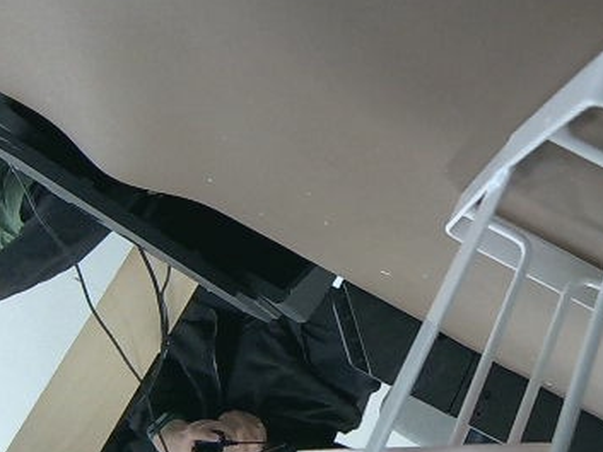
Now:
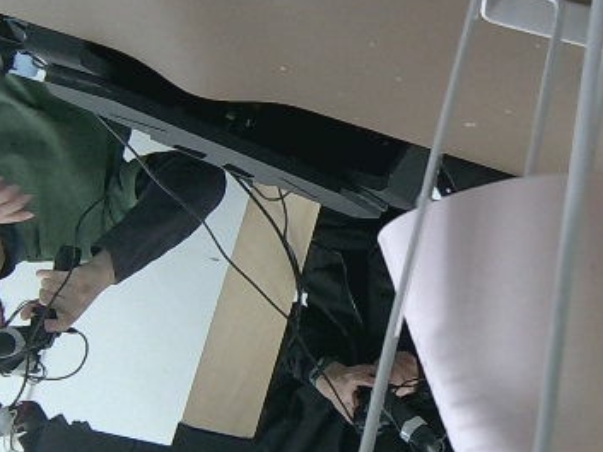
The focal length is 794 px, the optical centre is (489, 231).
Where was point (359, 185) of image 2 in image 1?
[257, 292]
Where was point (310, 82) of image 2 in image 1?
[234, 198]
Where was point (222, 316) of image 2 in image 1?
[72, 363]
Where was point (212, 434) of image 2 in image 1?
out of view
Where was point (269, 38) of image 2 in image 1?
[204, 156]
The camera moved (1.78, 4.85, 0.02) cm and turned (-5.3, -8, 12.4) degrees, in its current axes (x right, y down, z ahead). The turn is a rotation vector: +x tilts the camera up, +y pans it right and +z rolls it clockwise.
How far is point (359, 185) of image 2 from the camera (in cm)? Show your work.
Match in image 1: (257, 292)
Lens distortion: small
Without the rotation = (257, 292) rotated by (5.3, 8, -12.4) degrees = (383, 253)
Shift in y = 253 - 185 = 68 px
Pixels from centre = 253 - 231 = 22 px
Depth = (focal length · move down - pixels from centre · move ahead) / shift = (794 · 4.85 - 22 · 0.02) / 68 = (3850.9 - 0.44) / 68 = 3850.46 / 68 = 56.6 cm
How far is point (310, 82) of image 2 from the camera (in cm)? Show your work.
Match in image 1: (234, 198)
Lens distortion: small
Without the rotation = (234, 198) rotated by (5.3, 8, -12.4) degrees = (341, 169)
Shift in y = 169 - 82 = 87 px
Pixels from centre = 169 - 231 = -62 px
Depth = (focal length · move down - pixels from centre · move ahead) / shift = (794 · 4.85 - (-62) · 0.02) / 87 = (3850.9 - (-1.24)) / 87 = 3852.14 / 87 = 44.3 cm
